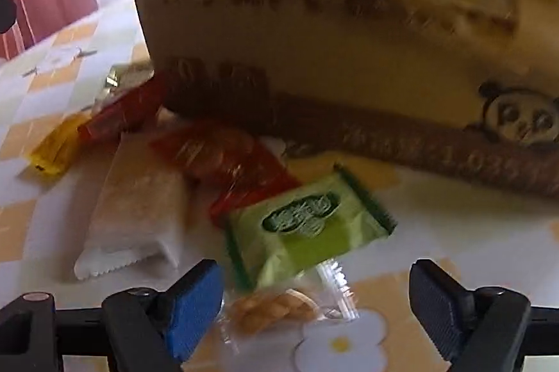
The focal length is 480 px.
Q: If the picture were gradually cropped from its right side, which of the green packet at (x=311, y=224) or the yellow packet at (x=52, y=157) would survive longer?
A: the yellow packet
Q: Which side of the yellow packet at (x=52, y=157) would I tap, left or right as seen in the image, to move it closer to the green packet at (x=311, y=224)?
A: left
